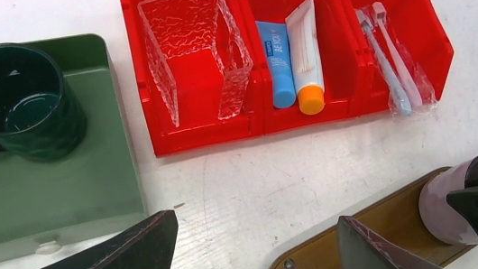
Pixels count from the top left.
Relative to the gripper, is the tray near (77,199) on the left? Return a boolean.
true
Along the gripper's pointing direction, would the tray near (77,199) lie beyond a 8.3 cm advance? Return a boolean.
true
